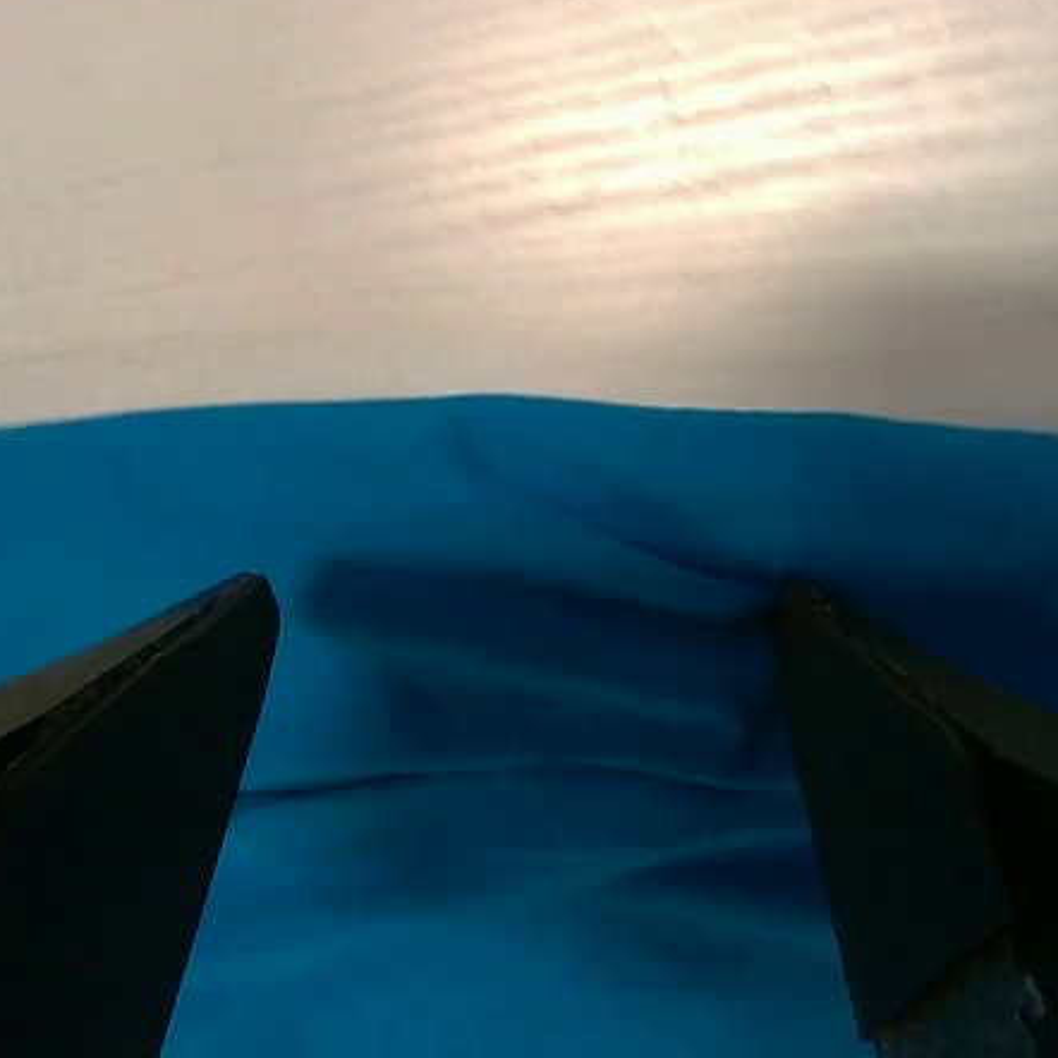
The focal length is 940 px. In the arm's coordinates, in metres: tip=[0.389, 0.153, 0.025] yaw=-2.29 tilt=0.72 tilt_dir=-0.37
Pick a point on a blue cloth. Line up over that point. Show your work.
Blue cloth: at (518, 836)
Going straight down, the gripper lands at: (539, 586)
Offset right in the image ≈ -0.005 m
Offset up in the image ≈ -0.049 m
Image right, in the arm's axes = (cos(yaw), sin(yaw)) = (cos(-2.29), sin(-2.29)) = (-0.659, -0.752)
Image up, in the arm's axes = (-sin(yaw), cos(yaw)) = (0.752, -0.659)
Move = offset right × image right + offset up × image up = -0.005 × (-0.659, -0.752) + (-0.049) × (0.752, -0.659) = (-0.034, 0.036) m
Target = tip + move = (0.389, 0.153) + (-0.034, 0.036) = (0.355, 0.189) m
Distance to move = √((-0.034)² + 0.036²) = 0.050 m
Lined up to begin with (within 0.02 m)? 0.050 ≥ 0.02, so no
